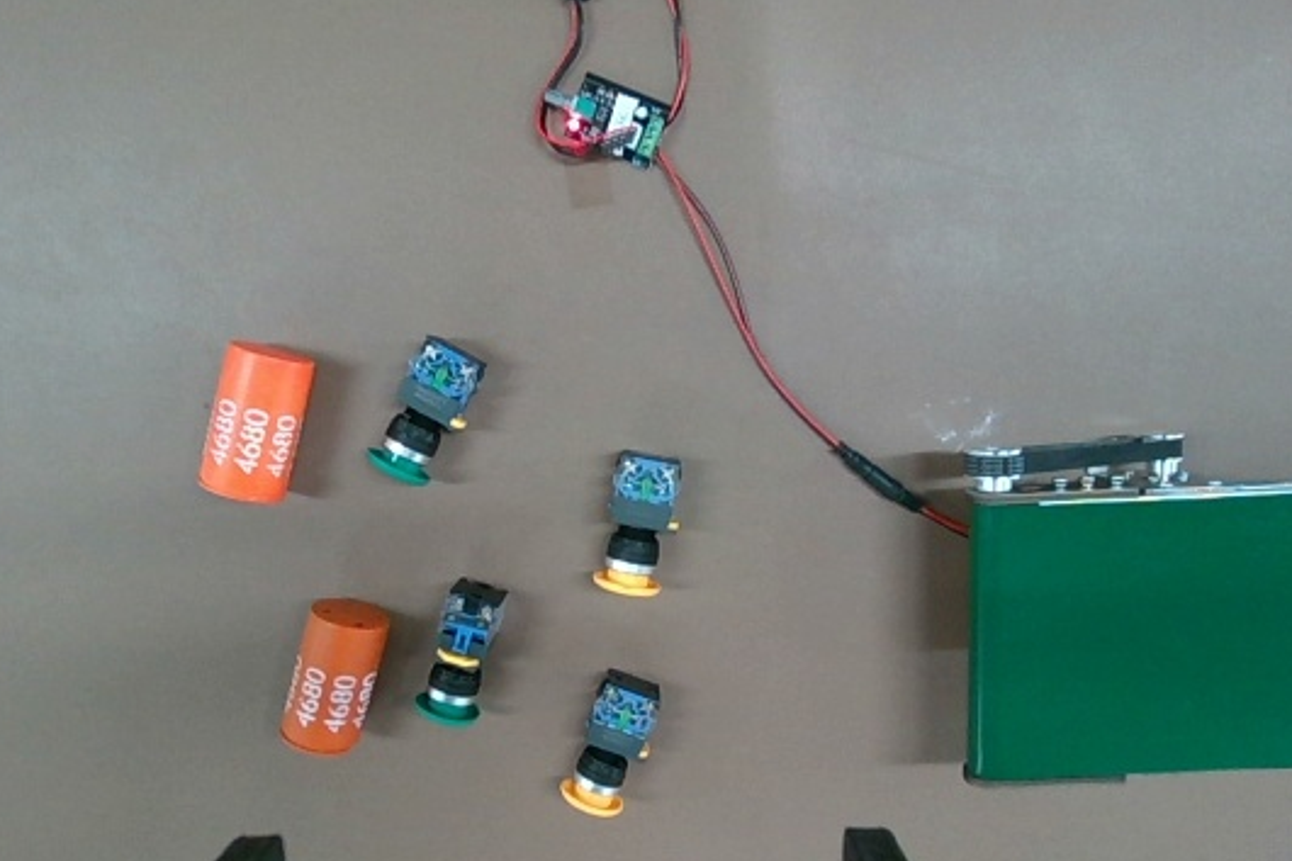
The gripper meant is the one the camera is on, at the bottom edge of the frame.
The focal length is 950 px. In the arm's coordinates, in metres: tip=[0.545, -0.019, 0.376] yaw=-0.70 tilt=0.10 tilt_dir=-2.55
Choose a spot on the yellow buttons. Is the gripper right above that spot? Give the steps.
Yellow buttons: at (609, 745)
Spot straight below the gripper: (630, 488)
Gap right in the picture ~ -0.014 m
Gap up in the picture ~ -0.148 m
Picture right, in the arm's axes = (cos(yaw), sin(yaw)) = (cos(-0.70), sin(-0.70)) = (0.765, -0.644)
Picture up, in the arm's axes = (-sin(yaw), cos(yaw)) = (0.644, 0.765)
Move = gap right * picture right + gap up * picture up = -0.014 * (0.765, -0.644) + (-0.148) * (0.644, 0.765) = (-0.106, -0.104) m
New position = tip + move = (0.545, -0.019) + (-0.106, -0.104) = (0.439, -0.123) m
Length of the move = sqrt((-0.106)**2 + (-0.104)**2) = 0.148 m
Lined up (within 0.02 m)? 0.148 >= 0.02, so no
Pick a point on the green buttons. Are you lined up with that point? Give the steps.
Green buttons: at (427, 407)
Spot straight below the gripper: (630, 488)
Gap right in the picture ~ -0.109 m
Gap up in the picture ~ 0.047 m
Picture right, in the arm's axes = (cos(yaw), sin(yaw)) = (cos(-0.70), sin(-0.70)) = (0.765, -0.644)
Picture up, in the arm's axes = (-sin(yaw), cos(yaw)) = (0.644, 0.765)
Move = gap right * picture right + gap up * picture up = -0.109 * (0.765, -0.644) + 0.047 * (0.644, 0.765) = (-0.053, 0.106) m
New position = tip + move = (0.545, -0.019) + (-0.053, 0.106) = (0.492, 0.087) m
Length of the move = sqrt((-0.053)**2 + 0.106**2) = 0.119 m
Lined up (within 0.02 m)? 0.119 >= 0.02, so no
